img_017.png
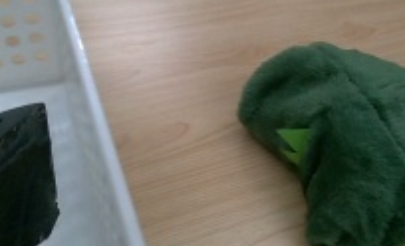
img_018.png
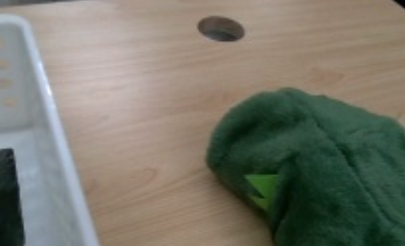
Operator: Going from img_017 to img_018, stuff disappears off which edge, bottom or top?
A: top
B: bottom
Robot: B: bottom
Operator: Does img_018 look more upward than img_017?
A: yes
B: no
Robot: A: yes
